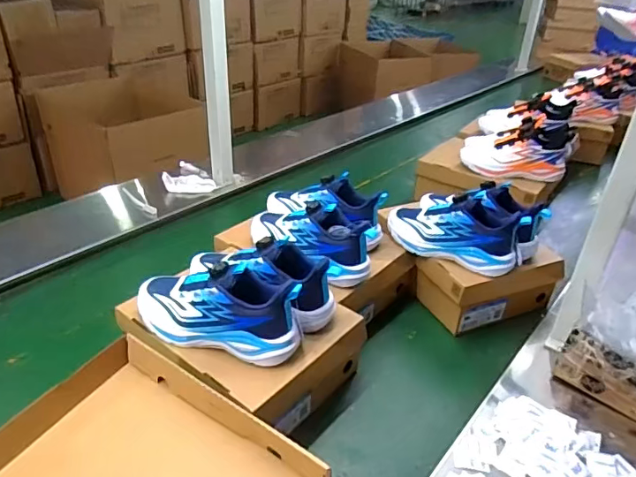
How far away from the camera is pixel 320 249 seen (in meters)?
0.824

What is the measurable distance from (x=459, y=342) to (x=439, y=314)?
0.204ft

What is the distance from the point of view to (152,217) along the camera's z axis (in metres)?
1.194

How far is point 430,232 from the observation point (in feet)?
2.976

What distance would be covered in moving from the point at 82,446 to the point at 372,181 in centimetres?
112.2

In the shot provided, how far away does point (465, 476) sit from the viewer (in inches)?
25.11

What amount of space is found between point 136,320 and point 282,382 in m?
0.249

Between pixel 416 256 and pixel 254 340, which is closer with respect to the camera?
pixel 254 340

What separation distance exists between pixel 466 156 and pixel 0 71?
2.317 metres

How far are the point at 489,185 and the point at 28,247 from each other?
3.257 ft

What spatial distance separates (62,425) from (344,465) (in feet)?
1.167

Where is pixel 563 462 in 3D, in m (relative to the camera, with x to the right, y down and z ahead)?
(0.319, 0.292, 0.649)

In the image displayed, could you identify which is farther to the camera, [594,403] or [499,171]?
[499,171]

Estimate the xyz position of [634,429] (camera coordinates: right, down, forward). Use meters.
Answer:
(0.463, 0.279, 0.728)

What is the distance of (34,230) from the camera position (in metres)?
1.121

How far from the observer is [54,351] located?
0.869 meters

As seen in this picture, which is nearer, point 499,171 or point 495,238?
point 495,238

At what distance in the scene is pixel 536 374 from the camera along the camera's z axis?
2.704 ft

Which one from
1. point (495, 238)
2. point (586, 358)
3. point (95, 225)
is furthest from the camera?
point (95, 225)

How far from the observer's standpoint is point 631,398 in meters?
0.721

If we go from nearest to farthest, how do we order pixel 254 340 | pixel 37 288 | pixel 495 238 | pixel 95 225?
pixel 254 340
pixel 495 238
pixel 37 288
pixel 95 225

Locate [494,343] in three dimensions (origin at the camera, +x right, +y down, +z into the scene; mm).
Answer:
(317, 188, 897)

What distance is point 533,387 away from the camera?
2.674ft
